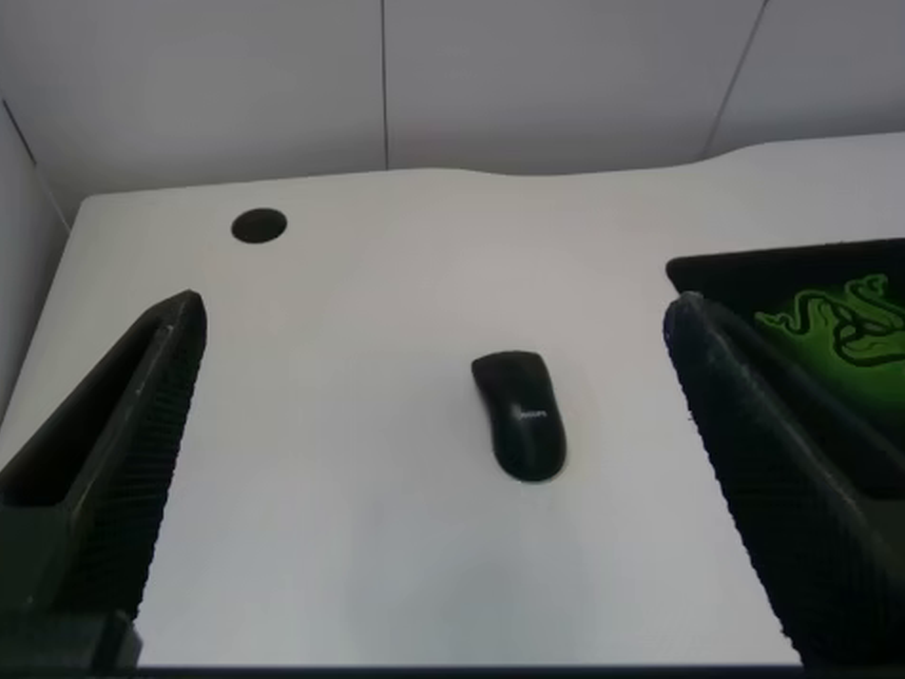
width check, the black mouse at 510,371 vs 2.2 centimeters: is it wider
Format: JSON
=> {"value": true}
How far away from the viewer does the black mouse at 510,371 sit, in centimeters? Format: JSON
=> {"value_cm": 47.7}
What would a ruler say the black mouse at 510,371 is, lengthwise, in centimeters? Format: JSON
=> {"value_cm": 10.3}
